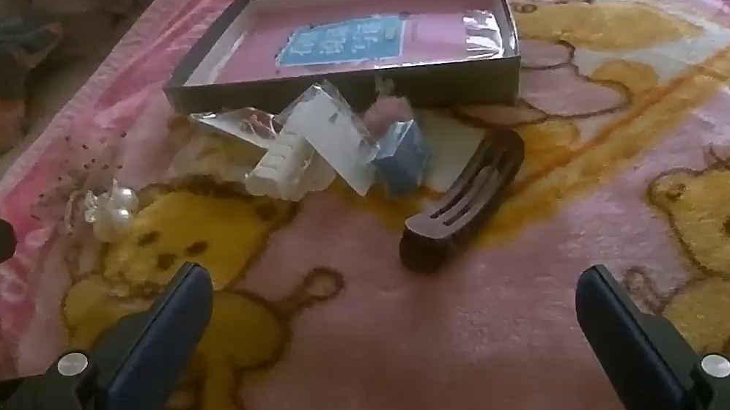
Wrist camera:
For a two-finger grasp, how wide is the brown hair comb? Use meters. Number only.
0.03

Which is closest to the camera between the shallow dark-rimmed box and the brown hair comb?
brown hair comb

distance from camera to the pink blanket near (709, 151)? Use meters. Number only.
0.27

